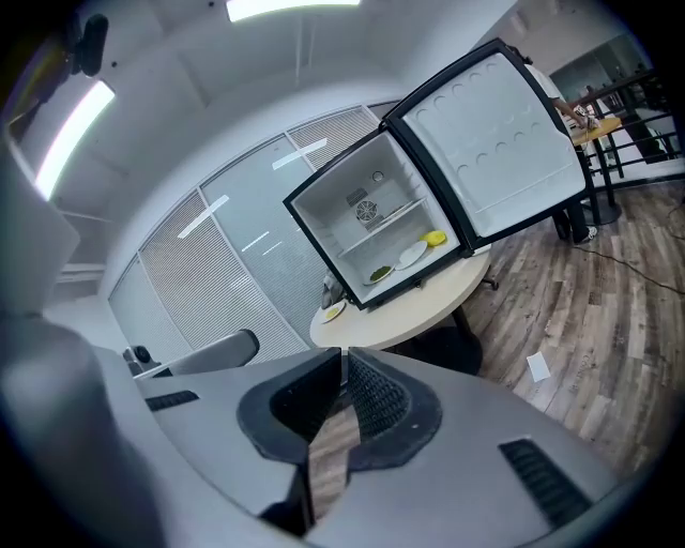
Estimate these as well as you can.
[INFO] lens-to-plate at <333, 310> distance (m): 0.786
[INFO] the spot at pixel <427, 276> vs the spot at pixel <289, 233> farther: spot at pixel <289, 233>
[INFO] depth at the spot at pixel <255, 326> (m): 1.473
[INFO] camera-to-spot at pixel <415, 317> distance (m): 0.376
